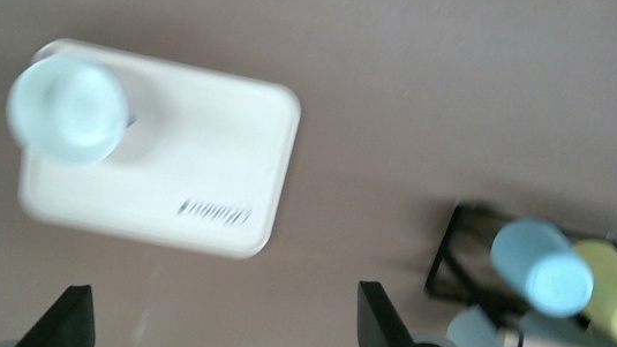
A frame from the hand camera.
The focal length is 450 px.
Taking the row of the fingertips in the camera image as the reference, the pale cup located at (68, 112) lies above it.
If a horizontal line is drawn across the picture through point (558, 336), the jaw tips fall above it.
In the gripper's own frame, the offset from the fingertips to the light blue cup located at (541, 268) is 0.270 metres right, 0.091 metres down and 0.234 metres forward.
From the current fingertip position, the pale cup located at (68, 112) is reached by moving 0.204 metres left, 0.044 metres up and 0.347 metres forward.
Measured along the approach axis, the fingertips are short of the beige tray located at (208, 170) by 0.379 metres.
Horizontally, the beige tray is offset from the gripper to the left.
